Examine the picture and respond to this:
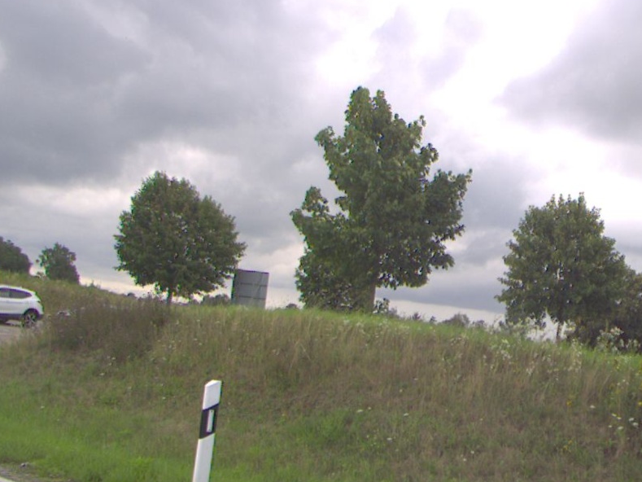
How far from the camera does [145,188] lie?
210 ft

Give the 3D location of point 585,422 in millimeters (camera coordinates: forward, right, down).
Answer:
(8284, 2848, 1864)

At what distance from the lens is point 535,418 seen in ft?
28.3

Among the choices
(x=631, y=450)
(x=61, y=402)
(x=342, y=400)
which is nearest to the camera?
(x=631, y=450)

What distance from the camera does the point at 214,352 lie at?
13.1m

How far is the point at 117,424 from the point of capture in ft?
36.6

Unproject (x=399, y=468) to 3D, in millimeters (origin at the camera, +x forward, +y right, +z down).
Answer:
(8646, 840, 2385)

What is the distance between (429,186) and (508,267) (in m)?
20.8

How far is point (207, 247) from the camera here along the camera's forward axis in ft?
208

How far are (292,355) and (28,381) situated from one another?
4.84 metres

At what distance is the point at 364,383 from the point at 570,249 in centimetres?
3164

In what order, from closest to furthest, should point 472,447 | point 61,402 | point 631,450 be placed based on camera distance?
point 631,450 < point 472,447 < point 61,402

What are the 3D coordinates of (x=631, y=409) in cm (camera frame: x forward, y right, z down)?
(800, 327, 169)

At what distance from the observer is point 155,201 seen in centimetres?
6460

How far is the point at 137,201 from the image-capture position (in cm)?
6429

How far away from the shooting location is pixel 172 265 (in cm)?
6223

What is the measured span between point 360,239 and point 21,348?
7.45 m

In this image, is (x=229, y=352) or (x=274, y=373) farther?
(x=229, y=352)

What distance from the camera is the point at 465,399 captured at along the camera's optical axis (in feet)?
31.4

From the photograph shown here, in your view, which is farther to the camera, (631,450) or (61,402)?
(61,402)

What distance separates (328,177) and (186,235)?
43367 mm

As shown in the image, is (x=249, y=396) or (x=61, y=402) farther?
(x=61, y=402)

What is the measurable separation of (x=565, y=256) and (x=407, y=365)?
31.6 m
